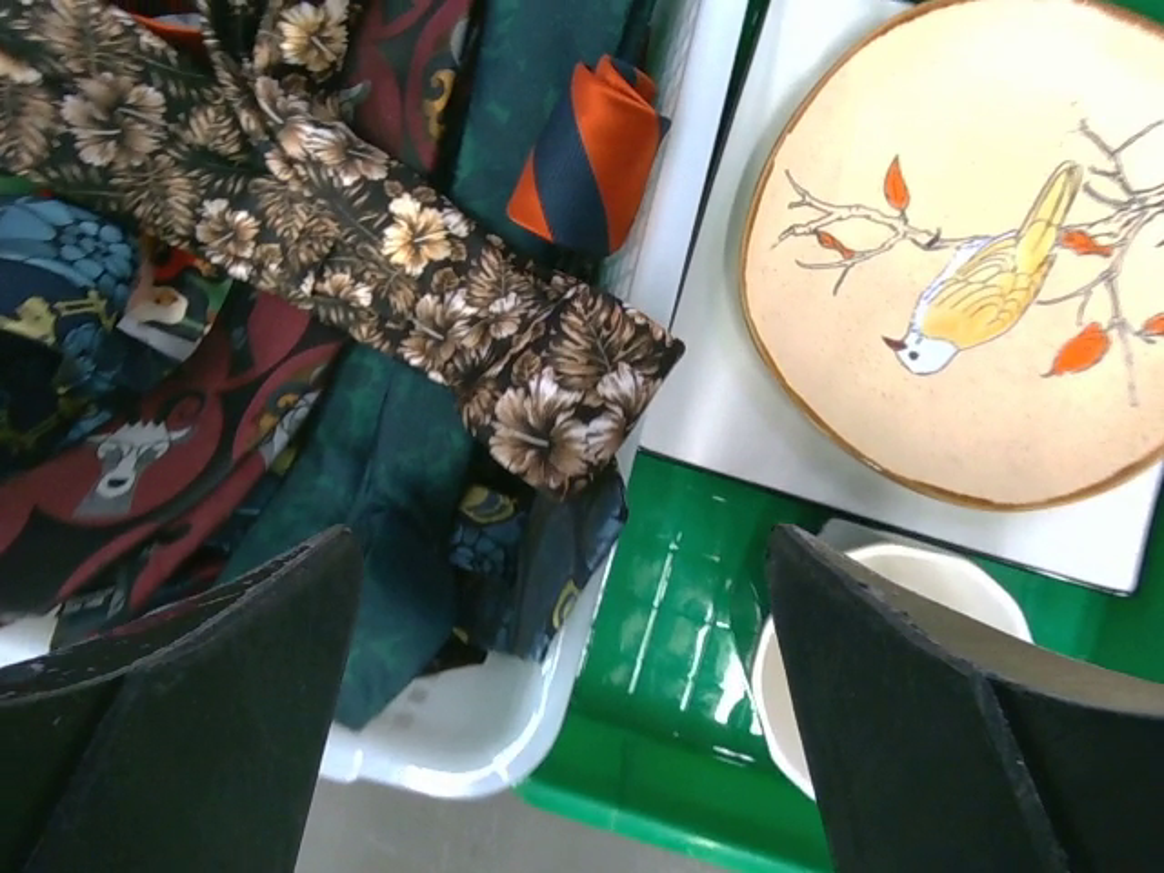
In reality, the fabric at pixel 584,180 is three centimetres wide.
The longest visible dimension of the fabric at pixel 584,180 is five centimetres.
